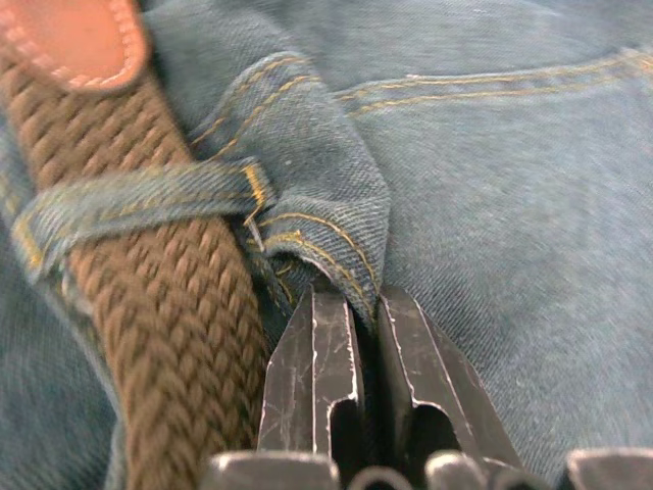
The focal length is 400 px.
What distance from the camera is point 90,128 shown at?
0.279 feet

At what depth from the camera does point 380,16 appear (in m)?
0.131

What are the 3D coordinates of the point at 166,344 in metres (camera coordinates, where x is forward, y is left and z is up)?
(0.070, 0.029, -0.018)

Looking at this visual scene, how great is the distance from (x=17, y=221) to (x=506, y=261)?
114 millimetres

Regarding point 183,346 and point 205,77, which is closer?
point 183,346

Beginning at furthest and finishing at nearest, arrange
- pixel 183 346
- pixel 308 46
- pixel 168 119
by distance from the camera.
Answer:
pixel 308 46
pixel 168 119
pixel 183 346

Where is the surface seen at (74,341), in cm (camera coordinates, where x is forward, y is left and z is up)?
(8.1, 5.2, -2.0)

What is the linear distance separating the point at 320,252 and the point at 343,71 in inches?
2.66

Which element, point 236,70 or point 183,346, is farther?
point 236,70

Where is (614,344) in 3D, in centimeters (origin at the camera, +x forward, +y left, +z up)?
(10.8, -7.8, -2.7)

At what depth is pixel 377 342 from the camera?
0.074 m

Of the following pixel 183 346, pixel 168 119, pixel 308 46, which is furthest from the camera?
pixel 308 46

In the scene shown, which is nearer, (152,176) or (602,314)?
(152,176)

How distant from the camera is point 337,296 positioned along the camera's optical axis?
0.260 ft

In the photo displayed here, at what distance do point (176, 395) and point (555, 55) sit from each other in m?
0.167

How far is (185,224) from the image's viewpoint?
85 millimetres

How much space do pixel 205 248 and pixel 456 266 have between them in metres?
0.062

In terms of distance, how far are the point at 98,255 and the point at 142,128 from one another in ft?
0.109

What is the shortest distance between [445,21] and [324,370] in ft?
0.425

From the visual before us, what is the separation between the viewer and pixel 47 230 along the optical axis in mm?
76

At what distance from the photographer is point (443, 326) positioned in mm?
98

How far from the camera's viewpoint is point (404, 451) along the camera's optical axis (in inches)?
2.46

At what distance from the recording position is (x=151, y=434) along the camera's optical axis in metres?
0.064
